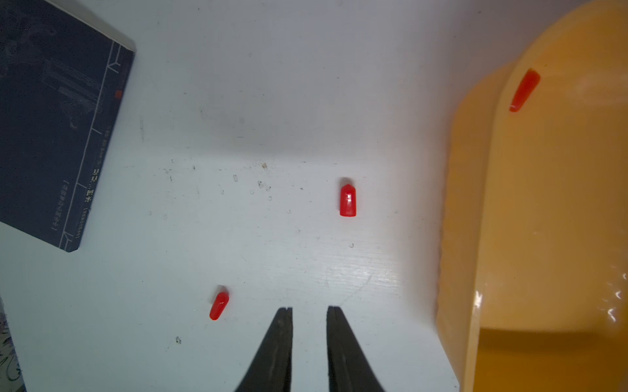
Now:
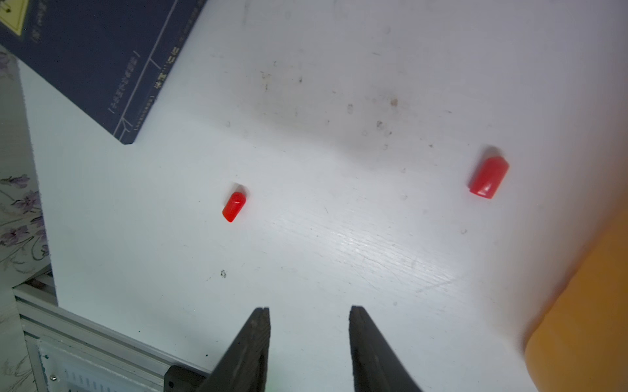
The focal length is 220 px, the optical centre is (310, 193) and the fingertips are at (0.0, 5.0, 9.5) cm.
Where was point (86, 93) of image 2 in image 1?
[31, 221]
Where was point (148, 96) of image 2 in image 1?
[82, 209]
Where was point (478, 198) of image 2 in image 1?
[348, 217]
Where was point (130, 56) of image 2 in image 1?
[62, 184]
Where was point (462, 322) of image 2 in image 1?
[384, 321]
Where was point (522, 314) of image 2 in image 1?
[425, 300]
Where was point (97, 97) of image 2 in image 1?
[40, 221]
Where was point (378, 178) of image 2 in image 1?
[274, 223]
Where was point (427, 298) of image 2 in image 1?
[349, 309]
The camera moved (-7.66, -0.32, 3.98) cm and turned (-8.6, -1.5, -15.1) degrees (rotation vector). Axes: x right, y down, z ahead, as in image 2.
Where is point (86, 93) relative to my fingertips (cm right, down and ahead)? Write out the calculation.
In image 1: (31, 221)
Lens distortion: small
Without the rotation = (31, 221) rotated by (8.6, 1.5, 15.1) degrees = (48, 116)
Disparity in x = 48 − 86 = -38 px
Pixels from centre = 48 − 310 = -262 px
Depth = (focal length × move right − pixels from centre × move ahead) ÷ disparity = (220 × (-7.66) − (-262) × 3.98) ÷ (-38) = (-1685.2 − (-1042.76)) ÷ (-38) = -642.44 ÷ (-38) = 16.9 cm
Right of the camera ≈ -17.2 cm
Down from the camera ≈ -7.2 cm
Offset = (right, down, depth) − fingertips = (-17.2, -7.2, 16.9) − (0.0, 5.0, 9.5) = (-17.2, -12.2, 7.4) cm
Between the fingers? no
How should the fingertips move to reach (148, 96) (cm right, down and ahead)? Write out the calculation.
In image 1: (82, 209)
Lens distortion: small
Without the rotation = (82, 209) rotated by (8.6, 1.5, 15.1) degrees = (97, 117)
Disparity in x = 97 − 148 = -51 px
Pixels from centre = 97 − 310 = -213 px
Depth = (focal length × move right − pixels from centre × move ahead) ÷ disparity = (220 × (-7.66) − (-213) × 3.98) ÷ (-51) = (-1685.2 − (-847.74)) ÷ (-51) = -837.46 ÷ (-51) = 16.4 cm
Right of the camera ≈ -12.1 cm
Down from the camera ≈ -6.8 cm
Offset = (right, down, depth) − fingertips = (-12.1, -6.8, 16.4) − (0.0, 5.0, 9.5) = (-12.1, -11.8, 6.9) cm
Between the fingers? no
